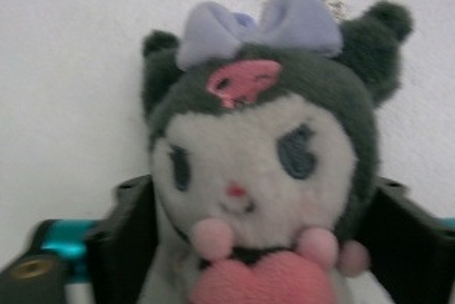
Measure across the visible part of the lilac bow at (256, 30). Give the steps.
True size ≈ 4.4 cm
Endpoints: (182, 37), (335, 23)
Apparent size = √((335 - 182)² + (37 - 23)²) = 154 px
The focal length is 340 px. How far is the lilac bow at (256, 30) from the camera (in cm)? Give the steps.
Distance = focal length × true size / apparent size = 340 × 4.4 / 154 = 9.7 cm
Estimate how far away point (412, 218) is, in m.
0.070
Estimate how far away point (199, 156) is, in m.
0.078
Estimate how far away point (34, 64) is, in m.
0.146
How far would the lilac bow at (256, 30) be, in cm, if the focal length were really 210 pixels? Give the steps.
Distance = focal length × true size / apparent size = 210 × 4.4 / 154 = 6.0 cm
